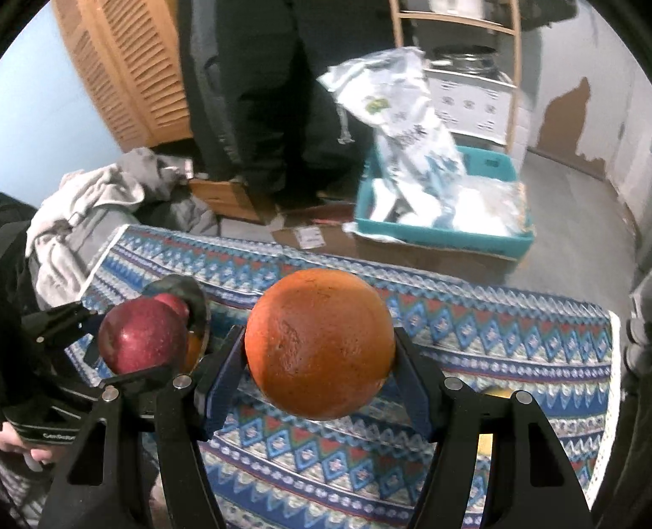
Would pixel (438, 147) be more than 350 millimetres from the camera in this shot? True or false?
true
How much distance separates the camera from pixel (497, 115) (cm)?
44.0 centimetres
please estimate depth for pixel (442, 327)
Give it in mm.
302 millimetres
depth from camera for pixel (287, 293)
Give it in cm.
9.7 centimetres
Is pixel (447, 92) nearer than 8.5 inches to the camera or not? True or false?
false
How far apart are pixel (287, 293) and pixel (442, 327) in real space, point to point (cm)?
27.1 centimetres
